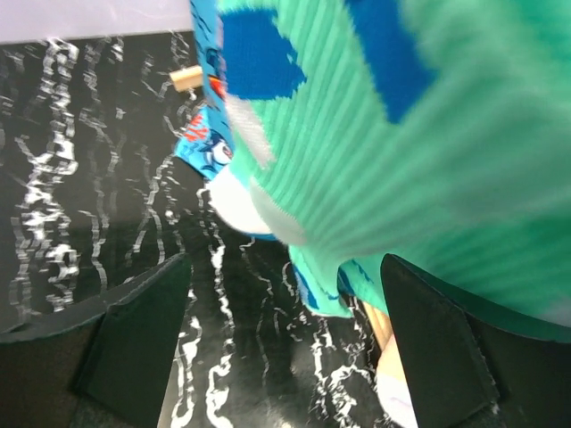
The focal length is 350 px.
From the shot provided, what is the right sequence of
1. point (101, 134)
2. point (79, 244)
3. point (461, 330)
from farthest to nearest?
point (101, 134) > point (79, 244) > point (461, 330)

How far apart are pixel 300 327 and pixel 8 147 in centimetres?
44.6

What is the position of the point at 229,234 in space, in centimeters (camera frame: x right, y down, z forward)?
(-7.4, 2.1, 43.4)

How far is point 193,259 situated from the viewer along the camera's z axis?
16.75 inches

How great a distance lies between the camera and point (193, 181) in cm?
45.2

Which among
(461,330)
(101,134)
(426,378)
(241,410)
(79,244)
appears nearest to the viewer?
(461,330)

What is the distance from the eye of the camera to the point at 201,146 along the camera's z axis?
0.453m

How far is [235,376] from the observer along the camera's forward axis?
39.2 cm

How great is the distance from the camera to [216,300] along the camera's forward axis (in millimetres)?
413

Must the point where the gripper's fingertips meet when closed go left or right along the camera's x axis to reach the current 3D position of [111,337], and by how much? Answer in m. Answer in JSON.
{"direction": "left", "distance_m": 0.041}

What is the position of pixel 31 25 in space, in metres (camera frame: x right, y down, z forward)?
(-0.357, -0.267, 0.480)

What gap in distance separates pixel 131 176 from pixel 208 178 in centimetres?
10.0

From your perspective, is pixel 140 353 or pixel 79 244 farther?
pixel 79 244

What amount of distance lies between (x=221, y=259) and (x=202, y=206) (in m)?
0.074

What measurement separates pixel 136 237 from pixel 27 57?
0.321m

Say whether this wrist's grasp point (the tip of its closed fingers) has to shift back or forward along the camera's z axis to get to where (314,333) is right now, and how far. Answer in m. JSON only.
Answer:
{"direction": "forward", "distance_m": 0.258}

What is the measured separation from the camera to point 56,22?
0.480 m

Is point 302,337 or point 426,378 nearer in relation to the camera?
point 426,378

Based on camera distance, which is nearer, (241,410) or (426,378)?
(426,378)

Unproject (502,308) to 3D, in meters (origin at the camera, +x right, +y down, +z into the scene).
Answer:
(0.053, 0.023, 0.086)

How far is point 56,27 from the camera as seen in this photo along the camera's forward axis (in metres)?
0.486

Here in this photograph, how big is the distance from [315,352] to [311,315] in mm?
42

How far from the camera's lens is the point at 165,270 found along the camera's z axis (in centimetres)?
12.2

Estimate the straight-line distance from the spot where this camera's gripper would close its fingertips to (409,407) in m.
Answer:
0.266

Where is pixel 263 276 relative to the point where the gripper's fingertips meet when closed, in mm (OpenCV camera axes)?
(-29, 52, 273)

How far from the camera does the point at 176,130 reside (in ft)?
1.544

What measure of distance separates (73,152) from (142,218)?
5.30 inches
